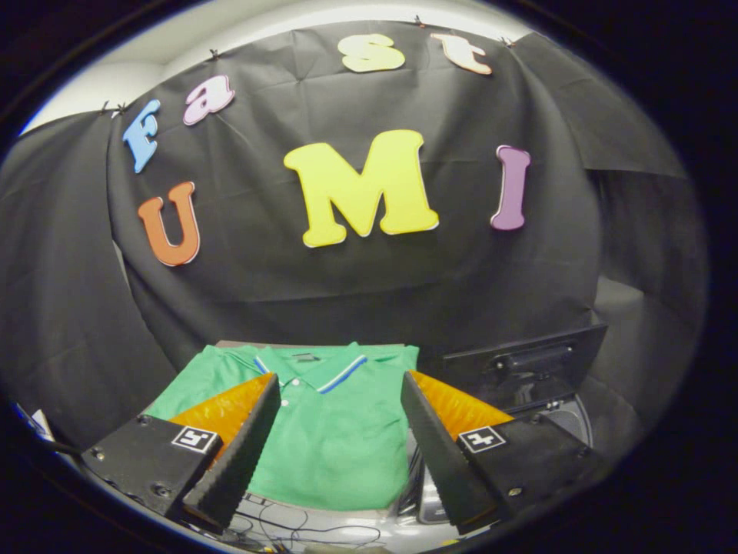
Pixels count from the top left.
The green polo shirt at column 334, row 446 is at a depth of 17.8 cm.
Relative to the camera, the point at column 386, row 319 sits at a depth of 79.1 cm.
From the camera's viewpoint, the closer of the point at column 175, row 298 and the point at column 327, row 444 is the point at column 327, row 444.
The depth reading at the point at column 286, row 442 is 18.2 cm.
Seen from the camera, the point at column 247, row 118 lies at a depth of 51.3 cm.
